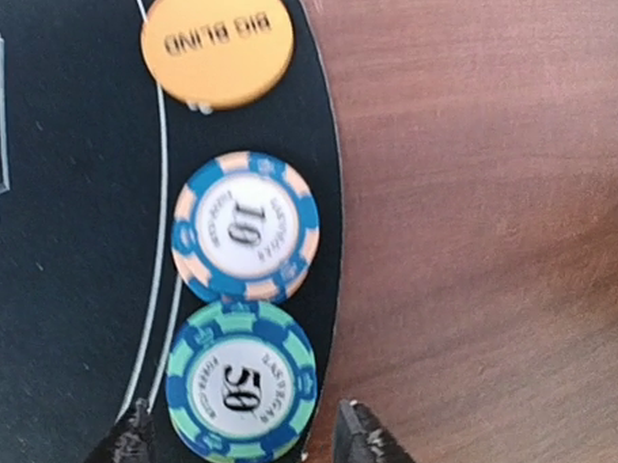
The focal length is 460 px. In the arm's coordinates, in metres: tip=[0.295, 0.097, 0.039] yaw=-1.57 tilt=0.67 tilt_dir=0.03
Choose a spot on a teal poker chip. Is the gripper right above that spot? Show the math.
Teal poker chip: at (241, 367)
Going straight down, the gripper lands at: (249, 406)
Gap right in the image ≈ -0.002 m
Gap up in the image ≈ 0.011 m
Image right, in the arm's axes = (cos(yaw), sin(yaw)) = (cos(-1.57), sin(-1.57)) = (0.001, -1.000)
Image up, in the arm's axes = (-sin(yaw), cos(yaw)) = (1.000, 0.001)
Move = gap right × image right + gap up × image up = -0.002 × (0.001, -1.000) + 0.011 × (1.000, 0.001) = (0.011, 0.002) m
Goal = tip + move = (0.295, 0.097) + (0.011, 0.002) = (0.306, 0.099) m
Length of the move = √(0.011² + 0.002²) = 0.011 m
Lined up (within 0.02 m)? 0.011 < 0.02, so yes
